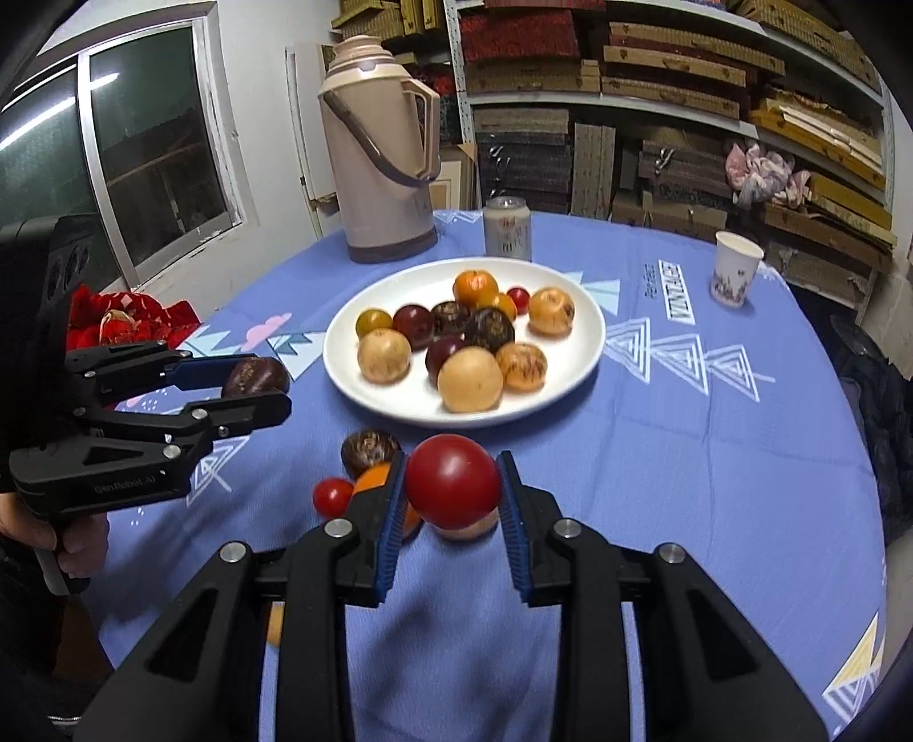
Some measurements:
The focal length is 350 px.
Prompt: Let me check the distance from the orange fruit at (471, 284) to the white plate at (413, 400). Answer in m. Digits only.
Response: 0.14

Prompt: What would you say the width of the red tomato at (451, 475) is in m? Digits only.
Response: 0.03

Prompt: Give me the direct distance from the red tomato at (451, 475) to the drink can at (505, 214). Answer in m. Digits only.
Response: 0.39

